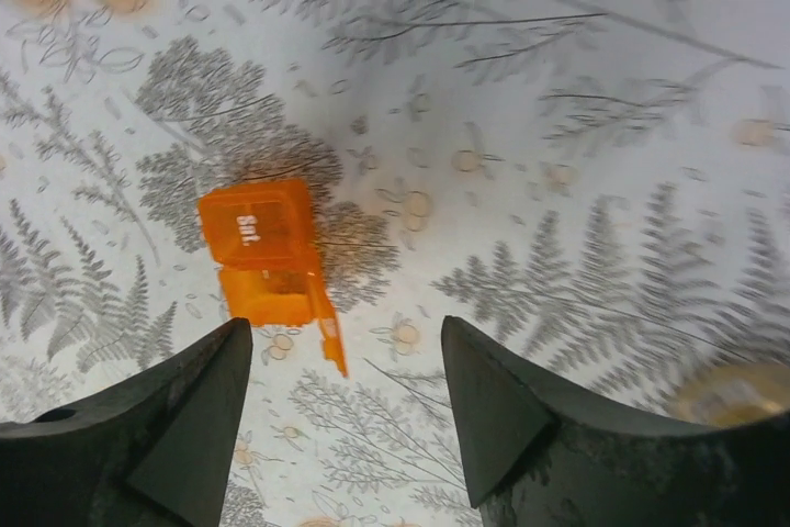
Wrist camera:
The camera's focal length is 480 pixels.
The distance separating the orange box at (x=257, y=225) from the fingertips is 5.7 cm.
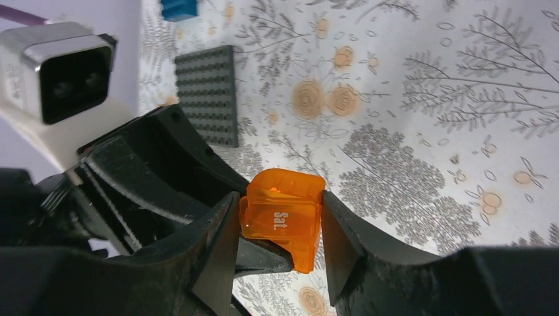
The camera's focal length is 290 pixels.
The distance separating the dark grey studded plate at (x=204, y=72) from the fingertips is 29.3 cm.
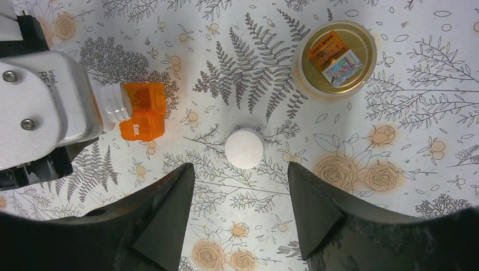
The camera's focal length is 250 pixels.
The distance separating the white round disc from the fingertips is 9.0 cm.
